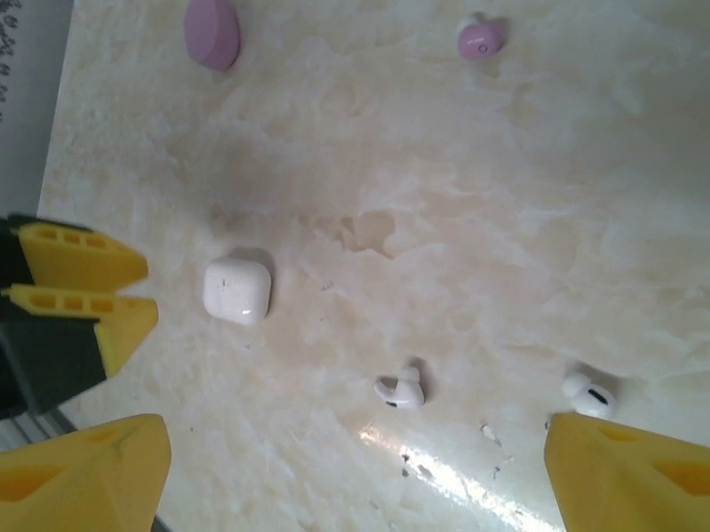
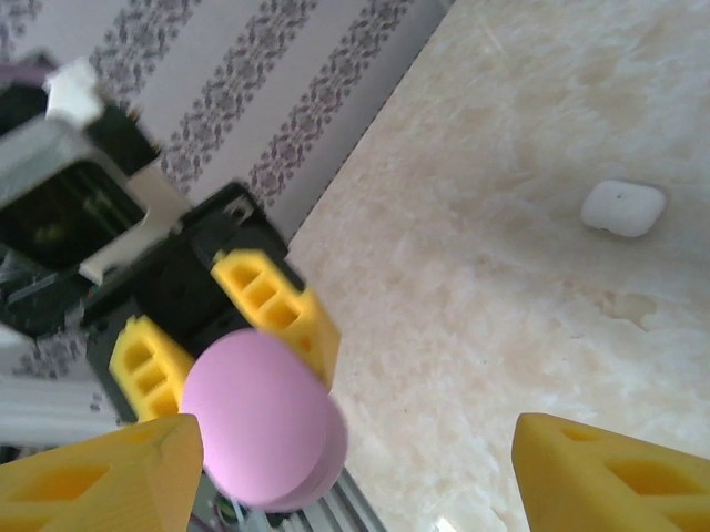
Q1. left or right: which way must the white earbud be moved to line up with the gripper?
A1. left

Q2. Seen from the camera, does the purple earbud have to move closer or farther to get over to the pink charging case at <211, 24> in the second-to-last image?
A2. farther

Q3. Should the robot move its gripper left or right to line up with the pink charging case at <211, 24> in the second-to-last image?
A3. left

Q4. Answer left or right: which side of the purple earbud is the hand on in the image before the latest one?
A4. left

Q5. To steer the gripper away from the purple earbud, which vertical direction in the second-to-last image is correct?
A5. down

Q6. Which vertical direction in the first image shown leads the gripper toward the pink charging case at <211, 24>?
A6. up

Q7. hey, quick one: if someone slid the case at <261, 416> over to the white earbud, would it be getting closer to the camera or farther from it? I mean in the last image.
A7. farther

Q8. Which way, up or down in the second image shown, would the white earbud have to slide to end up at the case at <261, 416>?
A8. down

